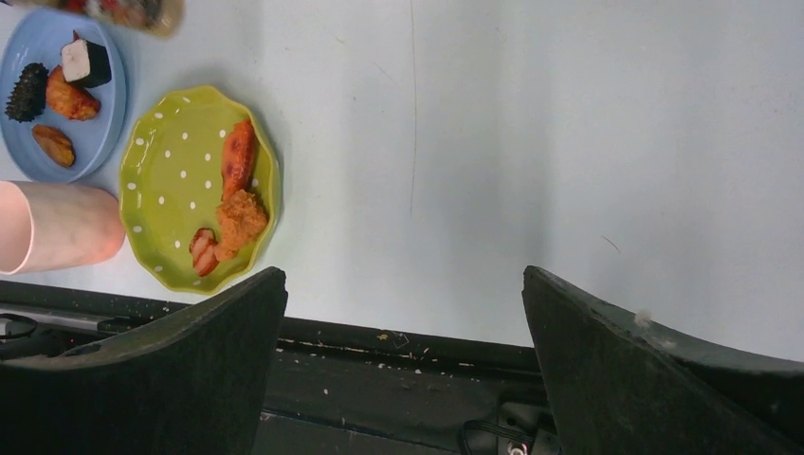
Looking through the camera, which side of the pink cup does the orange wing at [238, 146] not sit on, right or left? Left
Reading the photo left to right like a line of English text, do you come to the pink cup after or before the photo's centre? Before
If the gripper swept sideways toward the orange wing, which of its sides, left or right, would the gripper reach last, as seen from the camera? Left
